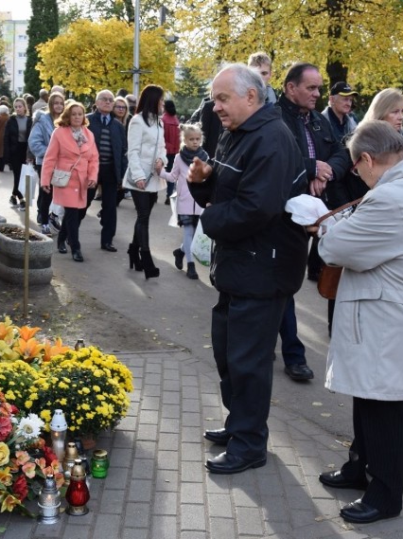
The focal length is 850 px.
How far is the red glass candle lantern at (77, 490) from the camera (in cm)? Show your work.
Edges: (75, 459), (79, 515)
True size ≈ 26.8 cm
Size in the image = √((79 - 75)² + (515 - 459)²) = 56 px
Depth = focal length × true size / size in the image = 850 × 26.8 / 56 = 406.8 cm
